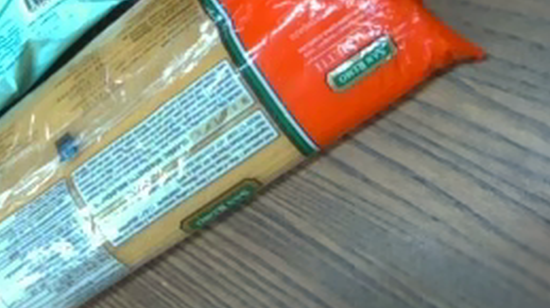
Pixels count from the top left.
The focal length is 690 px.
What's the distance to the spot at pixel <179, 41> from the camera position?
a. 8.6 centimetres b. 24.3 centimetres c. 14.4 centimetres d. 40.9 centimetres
b
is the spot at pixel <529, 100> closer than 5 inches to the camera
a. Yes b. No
b
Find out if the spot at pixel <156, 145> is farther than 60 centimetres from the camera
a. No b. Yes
a
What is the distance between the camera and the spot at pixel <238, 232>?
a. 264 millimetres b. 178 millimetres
a
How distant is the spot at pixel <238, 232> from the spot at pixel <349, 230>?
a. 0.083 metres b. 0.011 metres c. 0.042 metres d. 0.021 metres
c
